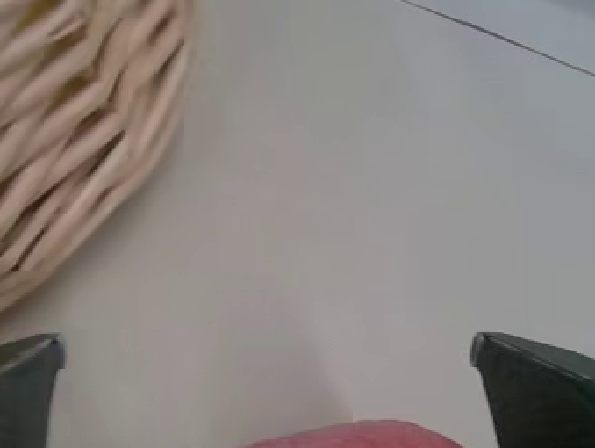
point (560, 86) z-depth (cm) = 21.8
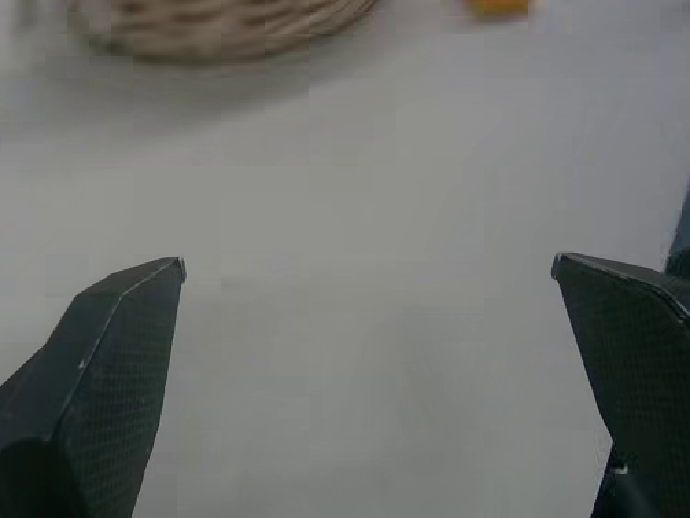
point (633, 397) z-depth (cm) = 8.1
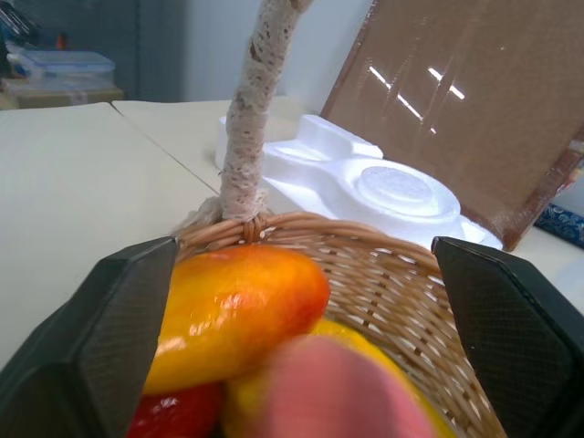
point (205, 342) z-depth (cm) = 13.7
